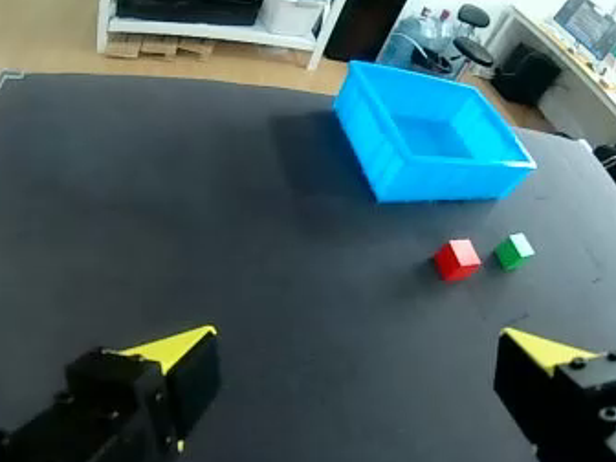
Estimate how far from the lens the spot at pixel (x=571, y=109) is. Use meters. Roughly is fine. roughly 2.44 meters
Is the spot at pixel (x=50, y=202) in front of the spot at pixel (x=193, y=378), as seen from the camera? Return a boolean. false
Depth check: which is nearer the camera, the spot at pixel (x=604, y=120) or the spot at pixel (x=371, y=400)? the spot at pixel (x=371, y=400)
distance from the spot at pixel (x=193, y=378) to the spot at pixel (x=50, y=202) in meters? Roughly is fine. roughly 0.26 meters
